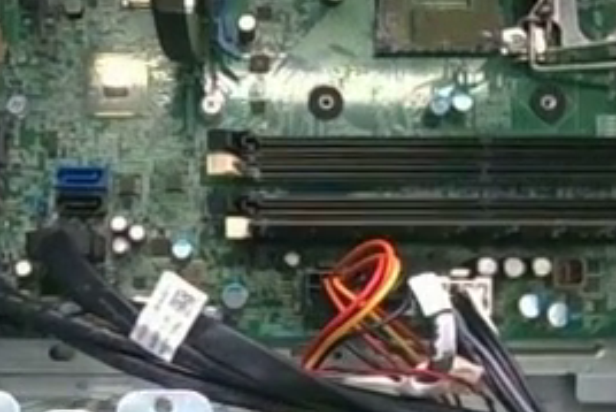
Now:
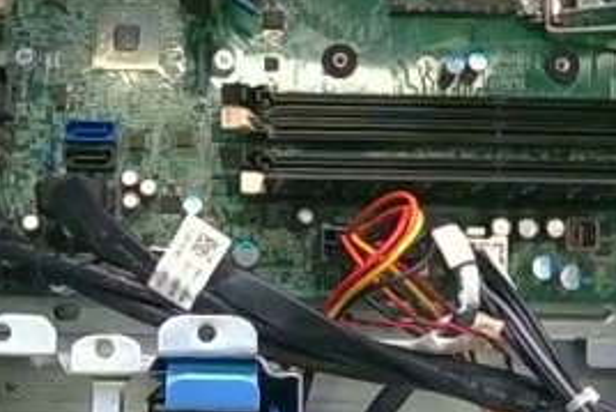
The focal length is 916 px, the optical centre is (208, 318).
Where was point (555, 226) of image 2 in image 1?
[541, 265]
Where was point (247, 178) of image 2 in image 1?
[232, 223]
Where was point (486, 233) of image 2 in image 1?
[470, 274]
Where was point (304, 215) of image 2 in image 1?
[291, 257]
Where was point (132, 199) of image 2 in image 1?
[121, 244]
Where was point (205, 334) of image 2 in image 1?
[162, 408]
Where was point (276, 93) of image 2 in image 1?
[262, 137]
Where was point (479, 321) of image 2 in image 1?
[458, 366]
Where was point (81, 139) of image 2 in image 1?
[72, 185]
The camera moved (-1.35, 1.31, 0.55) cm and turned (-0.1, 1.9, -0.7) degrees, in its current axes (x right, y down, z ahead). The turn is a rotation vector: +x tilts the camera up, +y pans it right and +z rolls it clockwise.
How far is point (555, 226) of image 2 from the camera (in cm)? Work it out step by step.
In image 1: (541, 265)
Lens distortion: small
Without the rotation = (541, 265) rotated by (0.1, -1.9, 0.7) degrees = (508, 268)
Shift in x = 508 - 555 = -47 px
Pixels from centre = 508 - 208 = 300 px
Depth = (focal length × move right - pixels from centre × move ahead) / shift = (916 × (-1.35) - 300 × 0.55) / (-47) = (-1236.6 - 165) / (-47) = -1401.6 / (-47) = 29.8 cm
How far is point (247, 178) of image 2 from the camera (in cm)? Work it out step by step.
In image 1: (232, 223)
Lens distortion: small
Without the rotation = (232, 223) rotated by (0.1, -1.9, 0.7) degrees = (203, 222)
Shift in x = 203 - 247 = -44 px
Pixels from centre = 203 - 208 = -5 px
Depth = (focal length × move right - pixels from centre × move ahead) / shift = (916 × (-1.35) - (-5) × 0.55) / (-44) = (-1236.6 - (-2.75)) / (-44) = -1233.85 / (-44) = 28.0 cm
